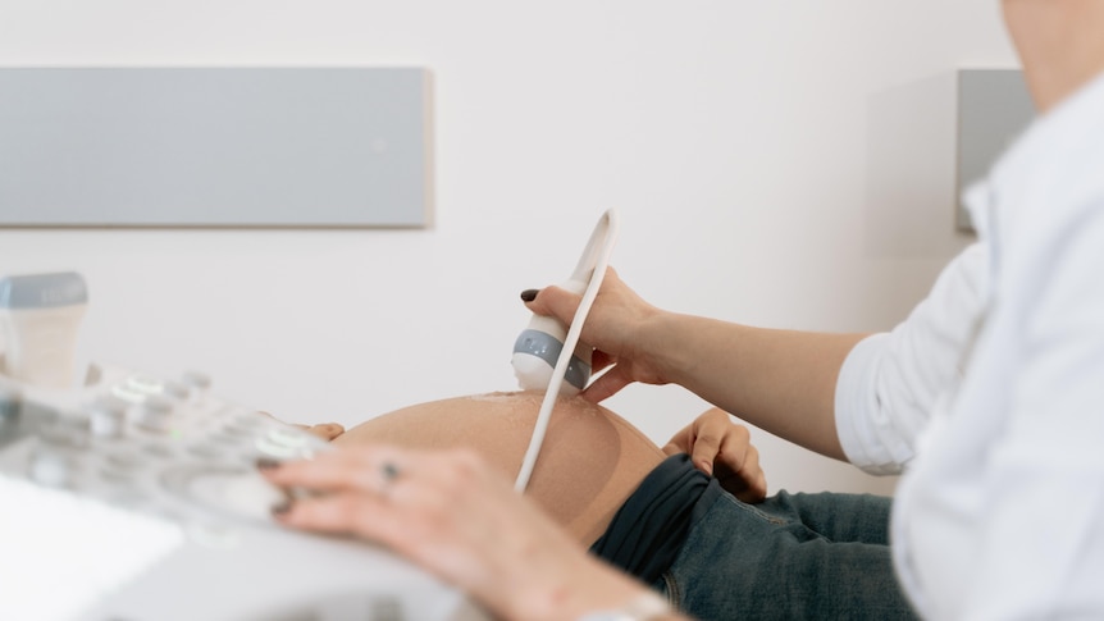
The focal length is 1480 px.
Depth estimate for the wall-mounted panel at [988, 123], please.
About 1.90 m
